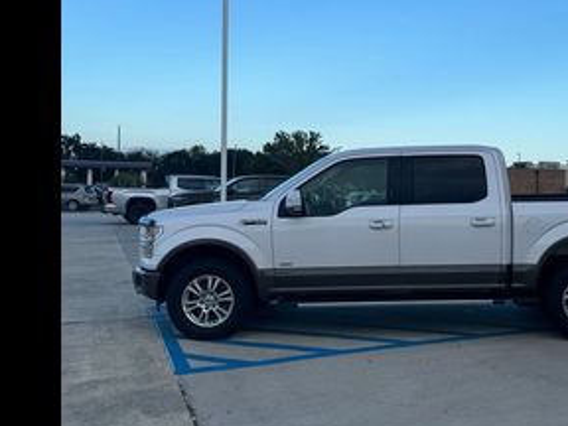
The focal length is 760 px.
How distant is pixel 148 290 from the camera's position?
26.4 feet

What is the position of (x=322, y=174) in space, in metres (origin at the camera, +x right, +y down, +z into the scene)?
(0.39, -0.39, 7.76)

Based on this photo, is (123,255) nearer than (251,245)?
No

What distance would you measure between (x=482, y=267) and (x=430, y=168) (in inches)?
44.6

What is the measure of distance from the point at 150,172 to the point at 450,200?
169 ft

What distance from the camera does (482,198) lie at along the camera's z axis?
7.50 meters

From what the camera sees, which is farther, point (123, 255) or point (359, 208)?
point (123, 255)

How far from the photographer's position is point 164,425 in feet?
17.7

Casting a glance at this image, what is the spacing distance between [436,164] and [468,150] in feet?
1.18

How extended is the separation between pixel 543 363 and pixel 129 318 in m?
5.30

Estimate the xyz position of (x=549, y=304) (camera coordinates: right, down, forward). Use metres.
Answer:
(2.61, 0.92, 7.24)

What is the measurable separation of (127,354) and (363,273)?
241 centimetres

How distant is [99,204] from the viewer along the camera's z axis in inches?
1589

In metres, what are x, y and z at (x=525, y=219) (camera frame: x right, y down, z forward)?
(2.40, 0.08, 7.32)

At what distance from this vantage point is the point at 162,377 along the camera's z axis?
673cm

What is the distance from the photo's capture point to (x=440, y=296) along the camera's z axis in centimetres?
760

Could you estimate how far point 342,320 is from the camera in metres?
8.90

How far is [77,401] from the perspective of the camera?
6.16m

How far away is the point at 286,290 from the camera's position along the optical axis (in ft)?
25.4

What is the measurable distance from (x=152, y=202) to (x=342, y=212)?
65.8ft
